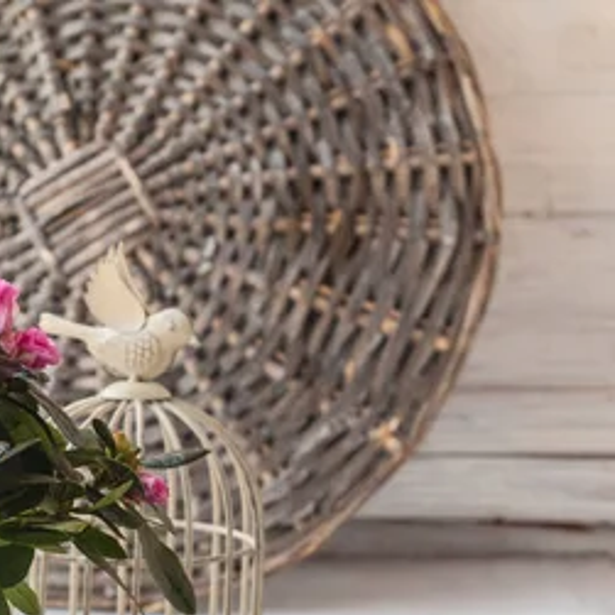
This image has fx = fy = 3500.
Question: How much is the distance from the spot at column 248, row 131 to the white bird figurine near column 126, row 329? Tell me briefly.
Answer: About 0.50 m apart.

Question: Let me know the depth of the white bird figurine near column 126, row 329. Tell me briefly.
Answer: Approximately 1.64 m.

Question: Guess how far the spot at column 420, row 363 is from the lens. Answer in a sentence.
Answer: The camera is 2.12 m from the spot at column 420, row 363.

